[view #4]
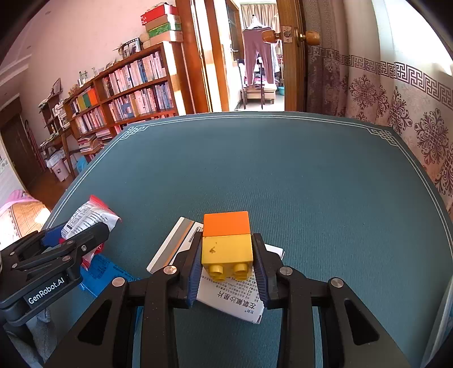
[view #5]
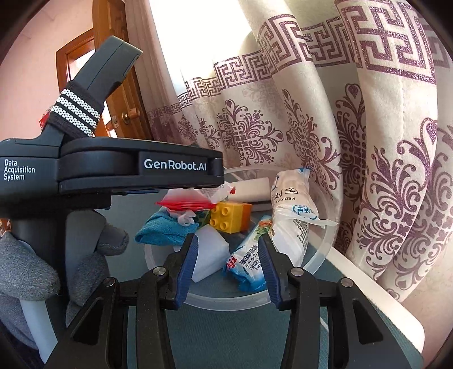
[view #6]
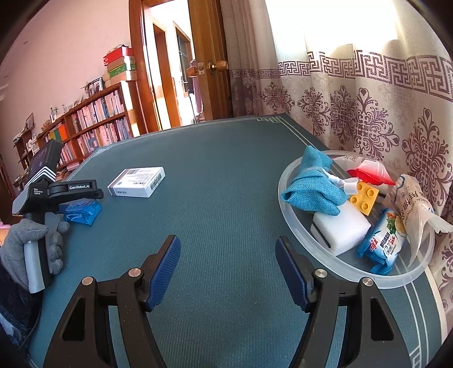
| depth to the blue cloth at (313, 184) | 140 mm |
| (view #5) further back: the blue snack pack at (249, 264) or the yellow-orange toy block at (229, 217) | The yellow-orange toy block |
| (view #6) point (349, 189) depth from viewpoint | 126 mm |
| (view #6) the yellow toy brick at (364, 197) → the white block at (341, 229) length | 54 mm |
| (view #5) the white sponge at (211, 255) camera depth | 163 mm |
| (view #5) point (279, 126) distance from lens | 252 mm |
